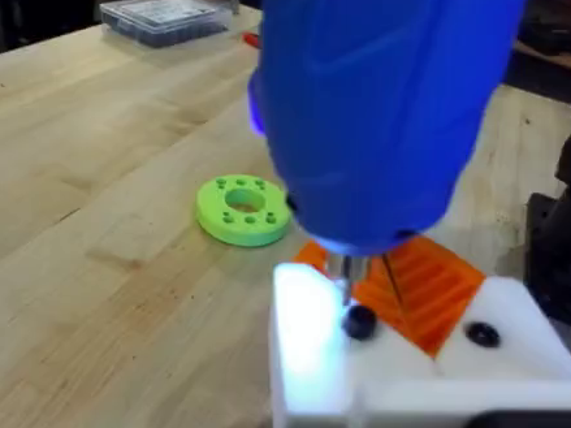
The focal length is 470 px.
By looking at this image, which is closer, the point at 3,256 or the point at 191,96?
the point at 3,256

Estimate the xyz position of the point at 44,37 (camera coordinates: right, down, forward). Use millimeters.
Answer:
(-1293, -952, 2461)

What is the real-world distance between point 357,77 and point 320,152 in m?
0.02

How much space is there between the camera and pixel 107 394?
11.28 inches

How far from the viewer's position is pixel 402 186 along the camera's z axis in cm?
11.5

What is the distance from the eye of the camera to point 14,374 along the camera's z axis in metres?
0.28

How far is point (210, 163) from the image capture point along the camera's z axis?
512mm

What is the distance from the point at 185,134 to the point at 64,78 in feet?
0.65

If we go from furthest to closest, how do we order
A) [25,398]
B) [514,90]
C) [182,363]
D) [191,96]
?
[514,90] > [191,96] > [182,363] > [25,398]

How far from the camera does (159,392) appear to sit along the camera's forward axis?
29.5cm

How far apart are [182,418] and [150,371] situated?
39 millimetres

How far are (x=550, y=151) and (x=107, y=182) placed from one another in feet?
2.00

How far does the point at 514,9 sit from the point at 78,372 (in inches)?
11.79

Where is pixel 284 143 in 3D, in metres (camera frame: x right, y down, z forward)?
(0.000, -0.018, 0.118)

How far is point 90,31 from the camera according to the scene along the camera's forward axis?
0.74m

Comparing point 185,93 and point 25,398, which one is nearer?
point 25,398

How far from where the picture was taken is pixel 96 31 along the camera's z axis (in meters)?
0.75

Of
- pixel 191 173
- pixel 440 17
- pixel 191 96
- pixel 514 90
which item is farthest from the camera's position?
pixel 514 90

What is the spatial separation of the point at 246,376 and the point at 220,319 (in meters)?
0.05

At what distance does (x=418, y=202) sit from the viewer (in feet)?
0.39

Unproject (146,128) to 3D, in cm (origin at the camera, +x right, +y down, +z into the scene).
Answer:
(-16.3, -10.1, 54.4)

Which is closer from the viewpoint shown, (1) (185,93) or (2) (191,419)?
(2) (191,419)

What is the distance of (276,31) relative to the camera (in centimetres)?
10.7
